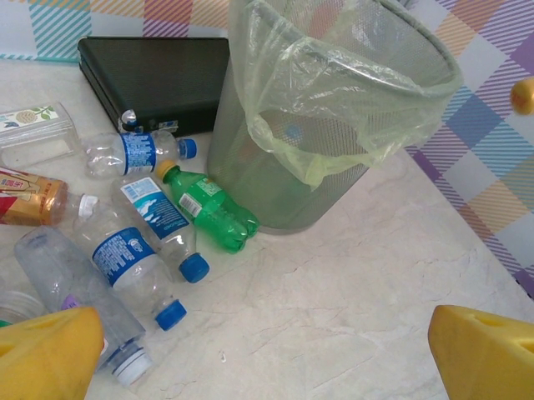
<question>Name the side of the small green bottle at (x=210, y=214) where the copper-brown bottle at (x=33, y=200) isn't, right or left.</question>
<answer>right</answer>
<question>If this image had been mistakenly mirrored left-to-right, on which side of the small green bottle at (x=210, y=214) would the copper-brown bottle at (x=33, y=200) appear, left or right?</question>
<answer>right</answer>
